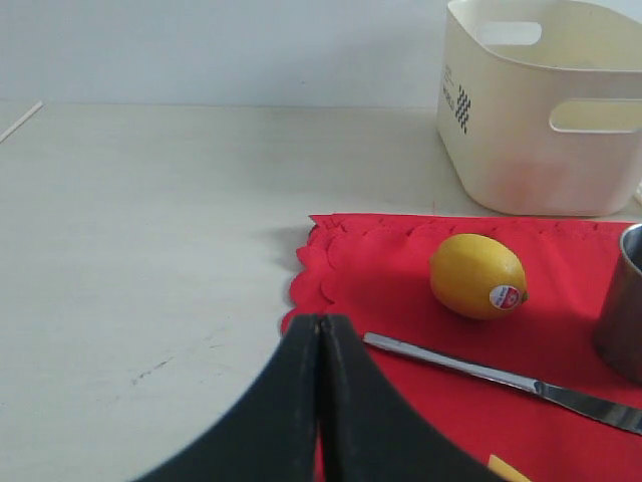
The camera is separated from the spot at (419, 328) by 34.8 centimetres.
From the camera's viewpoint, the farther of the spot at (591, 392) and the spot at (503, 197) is the spot at (503, 197).
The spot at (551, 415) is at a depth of 29.1 centimetres.
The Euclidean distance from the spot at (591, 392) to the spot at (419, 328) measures 10.9 centimetres.
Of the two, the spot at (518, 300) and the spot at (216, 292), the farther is the spot at (216, 292).
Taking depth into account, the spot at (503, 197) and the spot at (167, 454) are 34.5 centimetres apart.
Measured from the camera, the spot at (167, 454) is 29.0 centimetres away.
